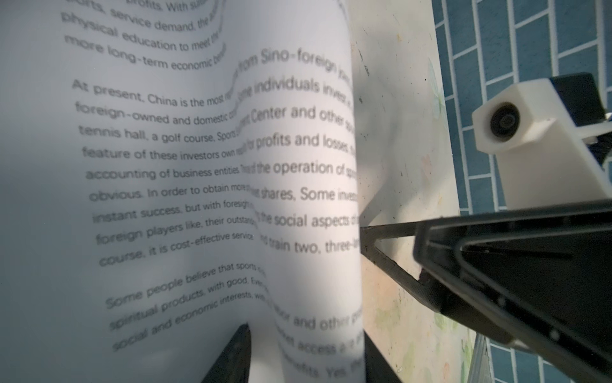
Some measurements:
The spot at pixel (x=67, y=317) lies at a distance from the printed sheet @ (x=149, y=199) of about 3.9 cm.
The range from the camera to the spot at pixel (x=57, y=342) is 6.0 cm.
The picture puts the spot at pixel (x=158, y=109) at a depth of 8.1 cm.
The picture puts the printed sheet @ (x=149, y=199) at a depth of 7.7 cm.
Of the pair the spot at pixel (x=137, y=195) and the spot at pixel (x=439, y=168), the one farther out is the spot at pixel (x=439, y=168).
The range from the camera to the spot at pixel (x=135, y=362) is 7.2 cm.
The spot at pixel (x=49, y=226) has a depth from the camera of 6.1 cm.
